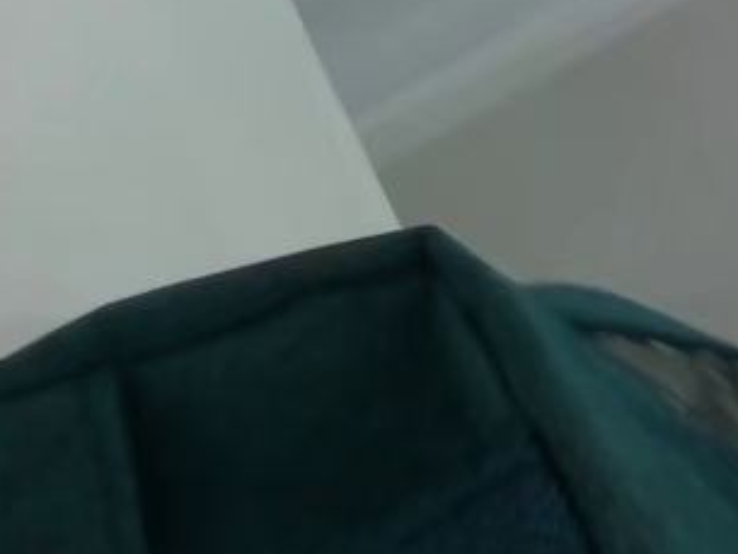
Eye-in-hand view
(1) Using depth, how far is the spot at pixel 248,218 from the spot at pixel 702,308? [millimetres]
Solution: 856 mm
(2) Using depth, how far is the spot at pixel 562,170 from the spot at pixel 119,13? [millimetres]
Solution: 850 mm
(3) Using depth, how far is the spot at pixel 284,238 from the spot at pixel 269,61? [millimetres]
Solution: 131 mm
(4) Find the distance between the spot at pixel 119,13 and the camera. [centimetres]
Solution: 59.1 cm
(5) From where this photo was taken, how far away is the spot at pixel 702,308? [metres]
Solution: 1.392 m
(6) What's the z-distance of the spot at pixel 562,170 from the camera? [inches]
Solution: 54.8 in
